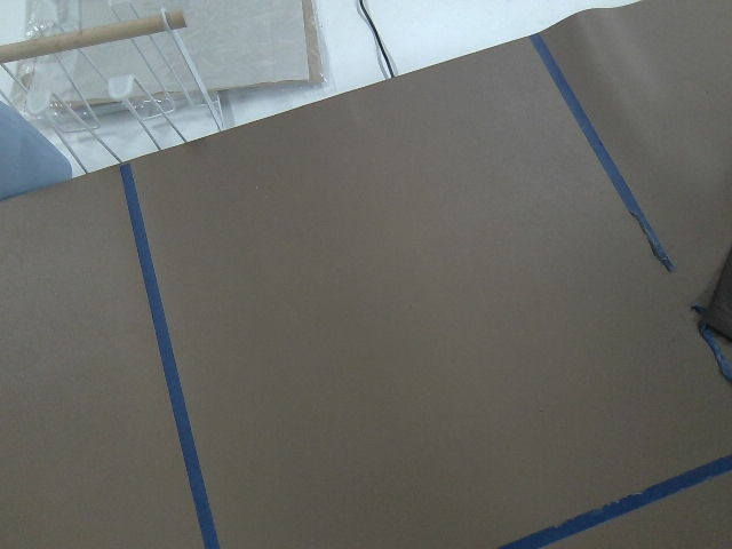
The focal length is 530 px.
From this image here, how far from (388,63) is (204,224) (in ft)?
1.027

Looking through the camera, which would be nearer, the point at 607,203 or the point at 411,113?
the point at 607,203

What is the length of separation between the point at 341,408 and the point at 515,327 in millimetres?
151

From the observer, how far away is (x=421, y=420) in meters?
0.403

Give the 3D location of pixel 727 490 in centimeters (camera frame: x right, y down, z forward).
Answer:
(26.0, 15.3, 38.0)

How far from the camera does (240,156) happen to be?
478 millimetres

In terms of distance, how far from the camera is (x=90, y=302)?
440mm

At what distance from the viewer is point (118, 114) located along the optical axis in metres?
0.602

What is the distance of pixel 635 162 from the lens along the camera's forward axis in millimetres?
464

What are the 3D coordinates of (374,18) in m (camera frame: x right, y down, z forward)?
(0.010, -0.316, 0.648)

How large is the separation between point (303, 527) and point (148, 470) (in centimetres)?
12.4

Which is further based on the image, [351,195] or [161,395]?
[351,195]

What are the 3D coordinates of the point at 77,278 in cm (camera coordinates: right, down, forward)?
(-24.3, 0.1, 44.7)

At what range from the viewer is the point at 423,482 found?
389 millimetres

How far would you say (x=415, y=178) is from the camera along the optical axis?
1.528 feet

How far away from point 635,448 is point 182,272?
1.245 feet

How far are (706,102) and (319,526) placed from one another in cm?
49.2

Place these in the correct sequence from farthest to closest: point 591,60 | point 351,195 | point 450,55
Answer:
point 450,55, point 591,60, point 351,195

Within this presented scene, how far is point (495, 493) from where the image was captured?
1.263 feet

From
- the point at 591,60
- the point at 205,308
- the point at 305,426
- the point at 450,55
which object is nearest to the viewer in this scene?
the point at 305,426

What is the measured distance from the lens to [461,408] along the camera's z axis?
404 mm

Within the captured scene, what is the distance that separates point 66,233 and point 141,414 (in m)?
0.175

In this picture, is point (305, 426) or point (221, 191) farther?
point (221, 191)
